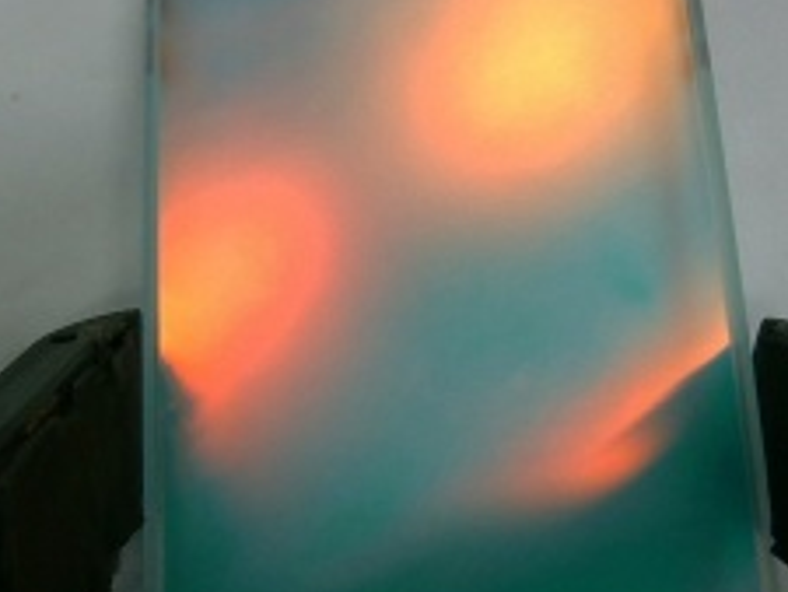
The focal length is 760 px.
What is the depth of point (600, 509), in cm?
8.4
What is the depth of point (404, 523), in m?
0.084
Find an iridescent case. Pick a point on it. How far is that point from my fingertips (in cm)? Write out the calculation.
Where the fingertips would meet: pixel (439, 387), depth ≈ 11.4 cm
Iridescent case: pixel (460, 565), depth ≈ 8.3 cm
Forward = object depth - fingertip depth = 8.3 - 11.4 = -3.1 cm
Right of the fingertips ≈ 0.0 cm
Down from the fingertips ≈ 1.8 cm
Straight-line distance = √(forward² + right² + down²) = √((-3.1)² + 0.0² + 1.8²) = 3.6 cm
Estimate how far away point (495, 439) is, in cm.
8.5
